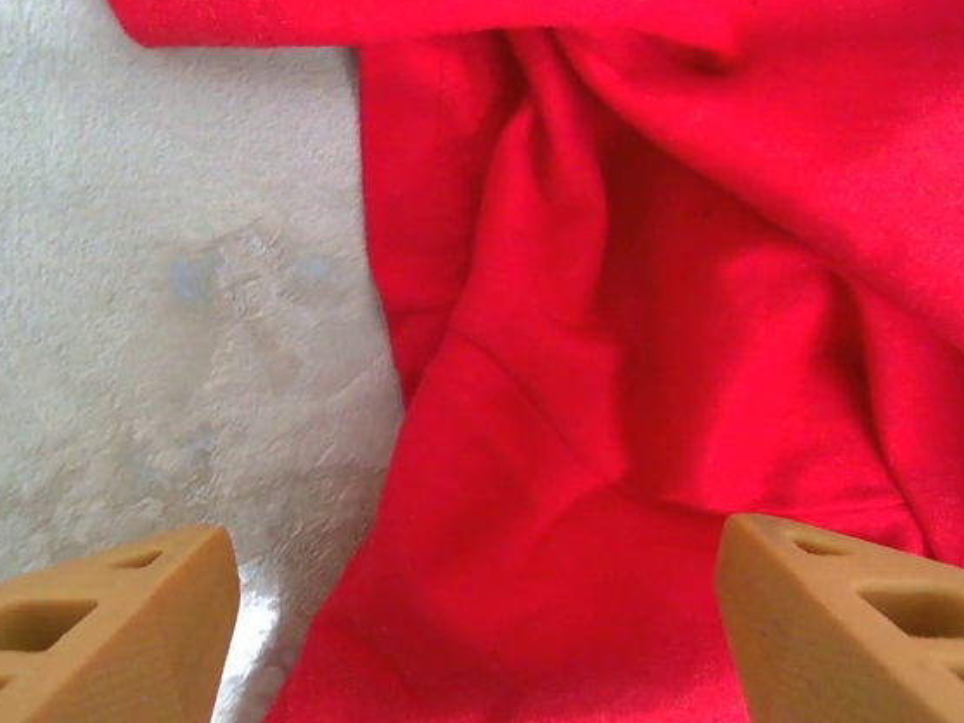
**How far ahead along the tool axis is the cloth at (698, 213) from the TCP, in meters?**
0.050 m

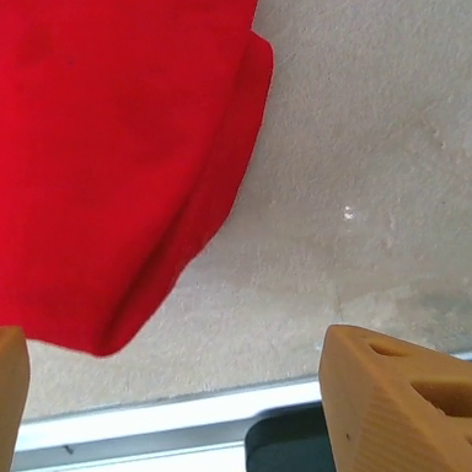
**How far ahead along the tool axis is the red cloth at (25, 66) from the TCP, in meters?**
0.051 m

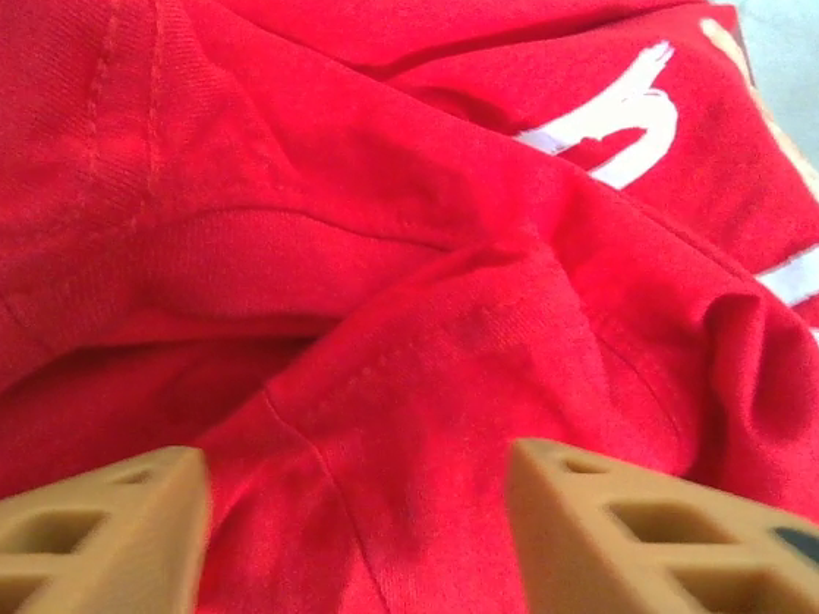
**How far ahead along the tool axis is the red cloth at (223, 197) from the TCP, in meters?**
0.030 m

